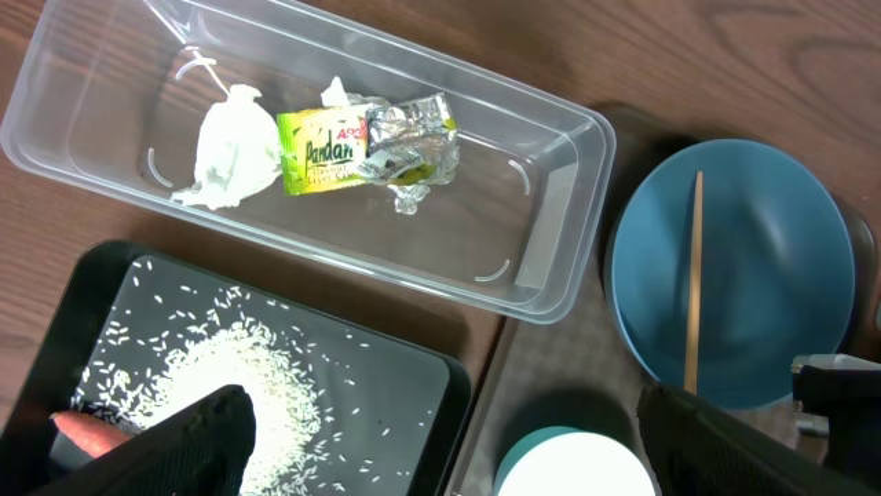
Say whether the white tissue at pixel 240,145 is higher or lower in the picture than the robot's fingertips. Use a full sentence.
In the picture, the white tissue at pixel 240,145 appears higher than the robot's fingertips.

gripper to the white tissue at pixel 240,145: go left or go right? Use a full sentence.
To line up with the white tissue at pixel 240,145, the gripper must shift left.

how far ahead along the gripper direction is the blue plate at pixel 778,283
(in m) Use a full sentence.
In the pointing direction, the distance still to close between the jaws and the blue plate at pixel 778,283 is 0.26 m.

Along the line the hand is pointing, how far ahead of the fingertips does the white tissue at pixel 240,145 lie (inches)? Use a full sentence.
In the pointing direction, the distance still to close between the jaws and the white tissue at pixel 240,145 is 9 in.

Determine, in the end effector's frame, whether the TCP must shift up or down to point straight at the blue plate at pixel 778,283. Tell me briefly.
Go down.

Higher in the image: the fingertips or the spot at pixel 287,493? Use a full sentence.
In the image, the fingertips appear higher than the spot at pixel 287,493.

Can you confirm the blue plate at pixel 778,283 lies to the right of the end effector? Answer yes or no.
yes

